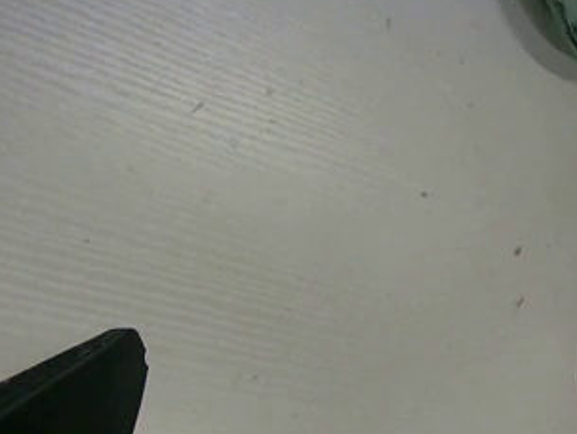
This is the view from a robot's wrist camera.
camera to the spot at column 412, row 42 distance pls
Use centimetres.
30.5 cm.
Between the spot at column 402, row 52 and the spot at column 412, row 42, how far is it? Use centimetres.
0.7 cm.
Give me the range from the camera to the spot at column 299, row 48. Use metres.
0.278 m.
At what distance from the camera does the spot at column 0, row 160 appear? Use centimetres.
22.8 cm.
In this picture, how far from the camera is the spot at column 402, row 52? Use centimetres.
30.3 cm.
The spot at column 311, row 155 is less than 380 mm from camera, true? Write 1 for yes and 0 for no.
1
